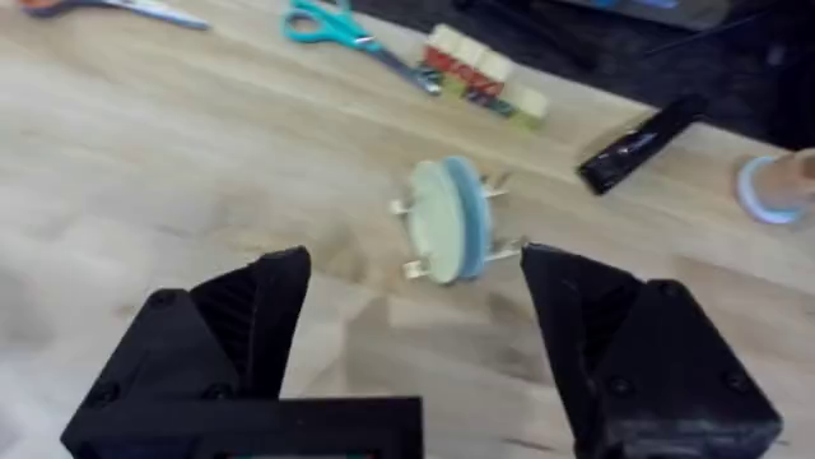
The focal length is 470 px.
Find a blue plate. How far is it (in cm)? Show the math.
Pixel: (460, 167)
Opposite edges: (462, 158), (479, 275)
Size in pixels = √((479 − 462)² + (275 − 158)²) = 118 px
Actual size ≈ 10.5 cm
Depth = focal length × actual size ÷ size in pixels = 470 × 10.5 ÷ 118 = 41.8 cm
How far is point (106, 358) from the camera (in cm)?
42.7
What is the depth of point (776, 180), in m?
0.517
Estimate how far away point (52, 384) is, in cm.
41.7
